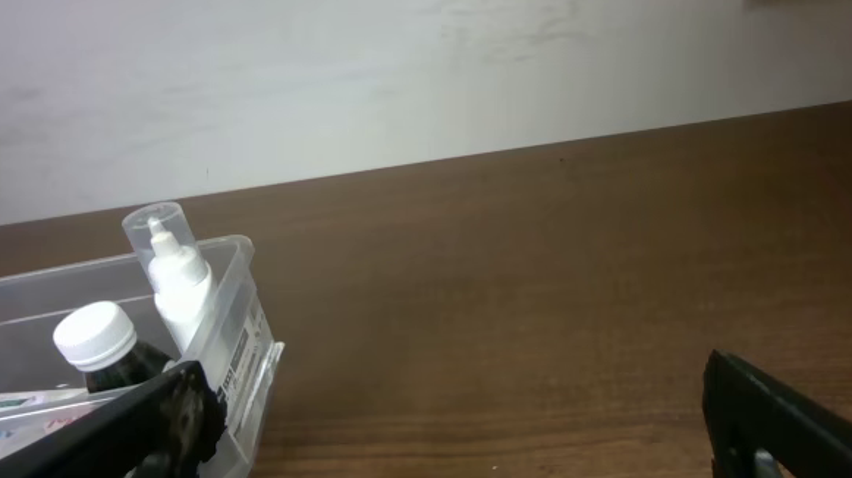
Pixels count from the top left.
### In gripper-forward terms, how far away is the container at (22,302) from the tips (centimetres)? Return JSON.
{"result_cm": 19.7}

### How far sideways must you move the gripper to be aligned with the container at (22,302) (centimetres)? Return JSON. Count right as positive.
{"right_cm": -28.9}

